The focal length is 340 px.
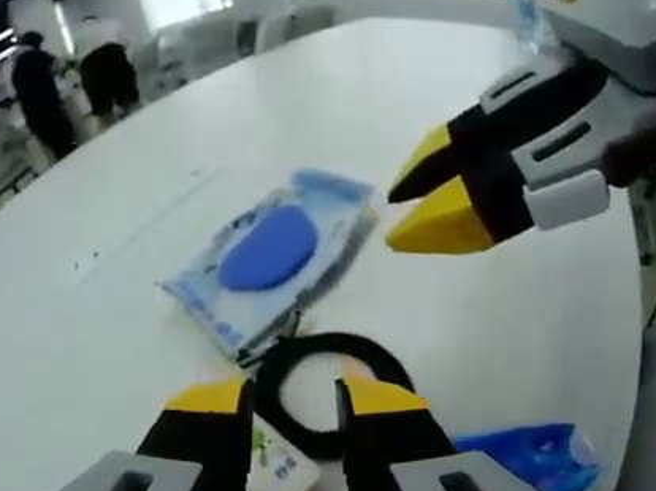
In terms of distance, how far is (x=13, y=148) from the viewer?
1.675 m

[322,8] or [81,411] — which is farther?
[322,8]

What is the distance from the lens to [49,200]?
522 mm

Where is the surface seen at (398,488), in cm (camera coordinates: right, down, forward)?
(1.6, 5.0, 5.5)

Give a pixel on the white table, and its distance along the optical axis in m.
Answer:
[87,341], 0.269 m

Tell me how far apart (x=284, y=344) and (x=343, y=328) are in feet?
0.161

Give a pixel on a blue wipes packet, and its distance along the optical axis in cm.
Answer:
(276, 252), 31.0 cm

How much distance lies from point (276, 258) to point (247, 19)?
8.194 feet

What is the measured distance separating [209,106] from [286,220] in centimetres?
53.5

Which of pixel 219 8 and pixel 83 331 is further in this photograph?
pixel 219 8

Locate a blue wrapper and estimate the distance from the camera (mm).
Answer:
[536,458], 156 mm

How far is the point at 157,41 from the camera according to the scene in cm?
207.3

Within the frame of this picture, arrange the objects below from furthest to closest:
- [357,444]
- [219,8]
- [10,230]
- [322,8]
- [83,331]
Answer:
[219,8], [322,8], [10,230], [83,331], [357,444]

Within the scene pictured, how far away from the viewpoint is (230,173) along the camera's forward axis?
1.515ft

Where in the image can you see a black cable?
[270,385]

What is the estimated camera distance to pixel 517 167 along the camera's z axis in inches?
4.16

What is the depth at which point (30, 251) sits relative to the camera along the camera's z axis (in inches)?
15.78

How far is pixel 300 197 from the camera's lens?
357 millimetres

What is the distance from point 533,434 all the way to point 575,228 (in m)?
0.238

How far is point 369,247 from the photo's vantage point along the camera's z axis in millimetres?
324

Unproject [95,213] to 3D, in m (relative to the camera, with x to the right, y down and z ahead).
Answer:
(-0.369, -0.051, 0.444)
